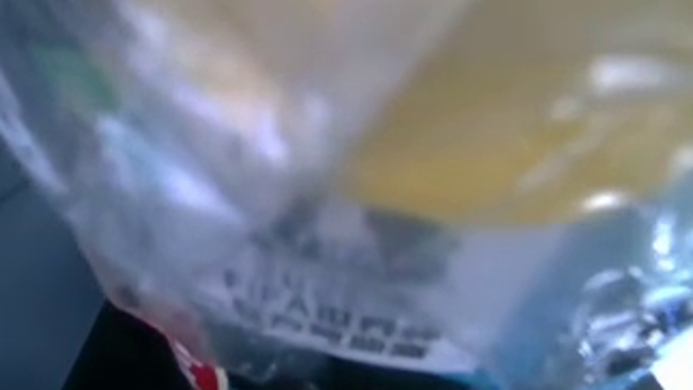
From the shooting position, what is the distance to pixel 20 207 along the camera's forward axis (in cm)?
36.7

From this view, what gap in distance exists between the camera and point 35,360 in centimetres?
31.9

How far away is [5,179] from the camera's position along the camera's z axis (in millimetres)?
356

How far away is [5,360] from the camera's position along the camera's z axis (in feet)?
1.04
